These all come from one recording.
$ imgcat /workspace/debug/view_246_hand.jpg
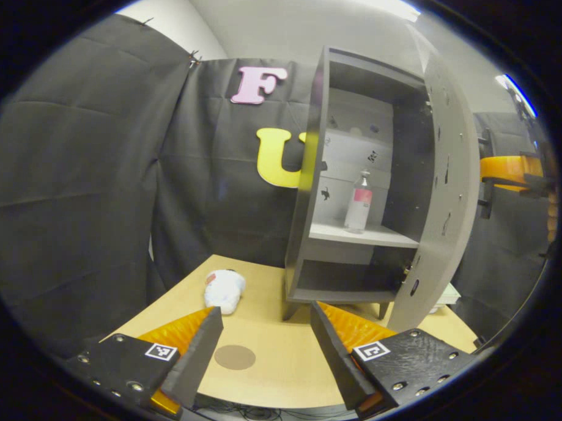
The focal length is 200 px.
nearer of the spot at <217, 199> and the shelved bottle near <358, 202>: the shelved bottle near <358, 202>
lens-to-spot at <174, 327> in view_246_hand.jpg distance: 9.4 cm
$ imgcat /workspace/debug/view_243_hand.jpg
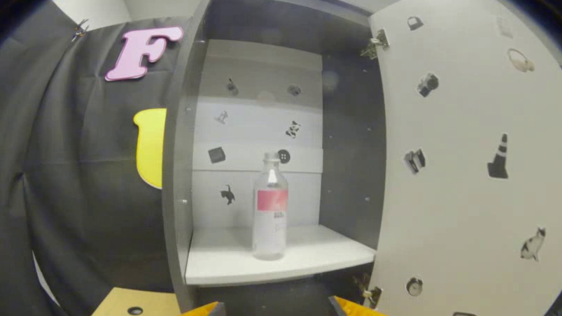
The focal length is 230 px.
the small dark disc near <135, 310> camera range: 44.0 cm
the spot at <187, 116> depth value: 37.2 cm
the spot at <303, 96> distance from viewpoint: 67.0 cm
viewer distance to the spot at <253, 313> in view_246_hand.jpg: 54.9 cm
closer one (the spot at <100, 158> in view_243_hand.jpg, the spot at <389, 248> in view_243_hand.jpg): the spot at <389, 248> in view_243_hand.jpg
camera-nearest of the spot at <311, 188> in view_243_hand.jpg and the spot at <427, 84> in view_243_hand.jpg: the spot at <427, 84> in view_243_hand.jpg
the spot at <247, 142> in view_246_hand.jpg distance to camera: 89.2 cm
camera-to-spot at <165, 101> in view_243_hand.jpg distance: 71.0 cm
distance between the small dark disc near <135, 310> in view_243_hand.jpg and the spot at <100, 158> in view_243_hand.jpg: 60.3 cm
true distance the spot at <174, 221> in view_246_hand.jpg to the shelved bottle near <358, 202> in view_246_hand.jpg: 86.6 cm
